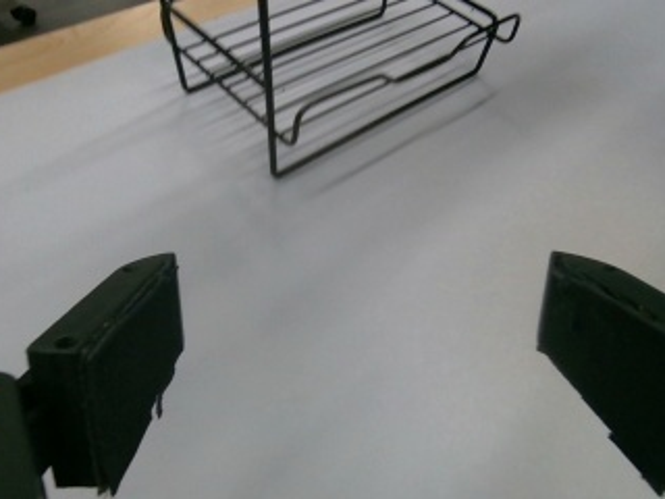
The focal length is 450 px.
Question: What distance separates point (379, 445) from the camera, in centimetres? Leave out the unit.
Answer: 19

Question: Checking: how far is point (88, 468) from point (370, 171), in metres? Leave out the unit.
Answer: 0.24

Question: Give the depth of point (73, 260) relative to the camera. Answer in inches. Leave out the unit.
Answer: 9

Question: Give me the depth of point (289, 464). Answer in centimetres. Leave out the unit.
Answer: 18

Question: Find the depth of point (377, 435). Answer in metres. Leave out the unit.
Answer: 0.19

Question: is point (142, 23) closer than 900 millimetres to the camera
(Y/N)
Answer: Y

